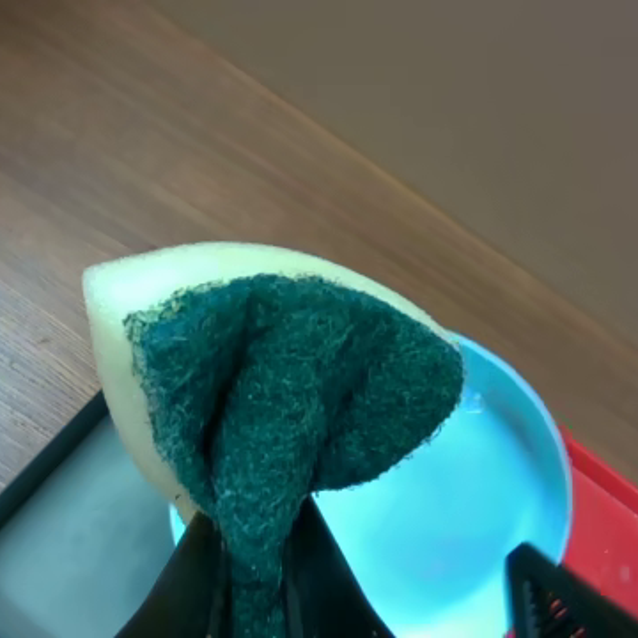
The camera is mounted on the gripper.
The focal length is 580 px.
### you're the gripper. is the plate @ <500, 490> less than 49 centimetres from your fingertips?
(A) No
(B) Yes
B

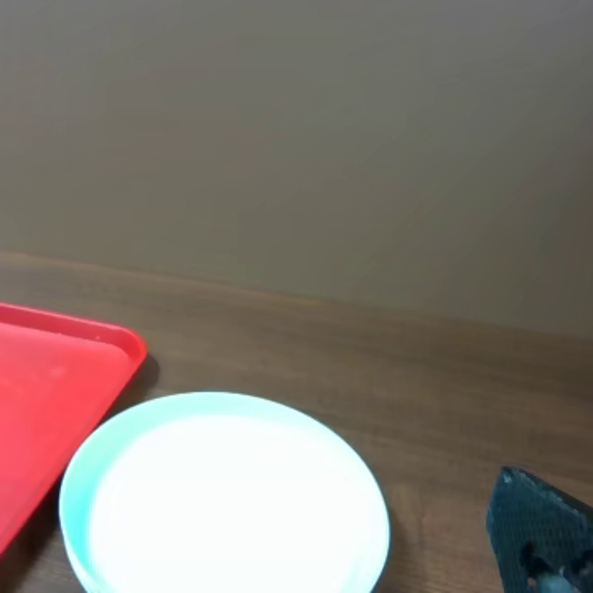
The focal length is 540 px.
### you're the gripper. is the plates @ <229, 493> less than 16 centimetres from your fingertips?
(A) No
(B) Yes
A

